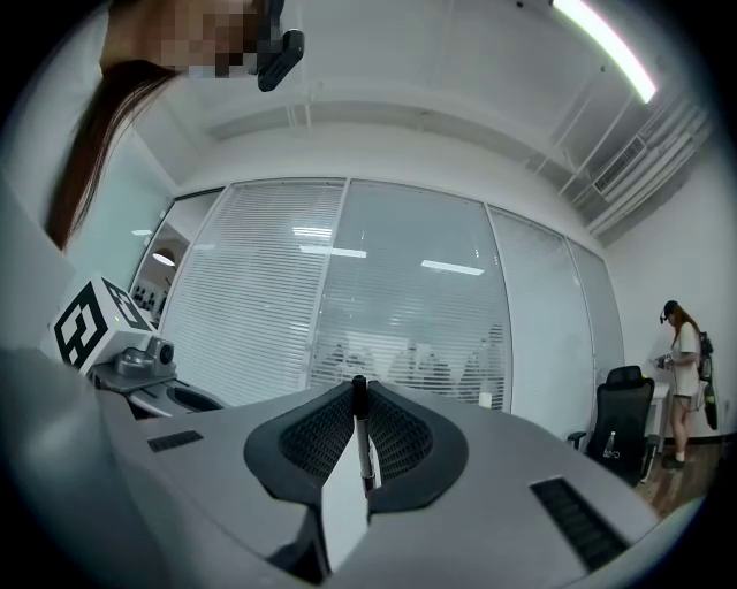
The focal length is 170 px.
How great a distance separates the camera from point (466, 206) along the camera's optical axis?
1.154m

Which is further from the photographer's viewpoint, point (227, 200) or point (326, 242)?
point (227, 200)

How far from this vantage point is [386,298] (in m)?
0.880

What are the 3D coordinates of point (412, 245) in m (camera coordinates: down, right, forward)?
(-0.289, 0.266, 0.998)

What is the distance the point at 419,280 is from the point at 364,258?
32.8 cm

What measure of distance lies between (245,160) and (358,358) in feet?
6.906

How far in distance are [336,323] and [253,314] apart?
455 millimetres

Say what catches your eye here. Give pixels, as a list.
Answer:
- marker (362, 434)

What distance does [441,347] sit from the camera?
798mm

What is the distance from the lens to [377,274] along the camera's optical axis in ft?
3.035

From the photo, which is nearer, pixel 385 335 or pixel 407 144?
pixel 385 335

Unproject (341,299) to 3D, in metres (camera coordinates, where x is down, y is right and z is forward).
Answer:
(0.029, -0.136, 0.872)

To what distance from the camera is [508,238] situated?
3.499 feet

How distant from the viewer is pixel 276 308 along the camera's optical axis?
0.840m

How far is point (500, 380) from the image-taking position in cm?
73.5

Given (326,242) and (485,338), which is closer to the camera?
(485,338)

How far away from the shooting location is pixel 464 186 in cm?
122.0

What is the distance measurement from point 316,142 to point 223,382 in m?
2.105
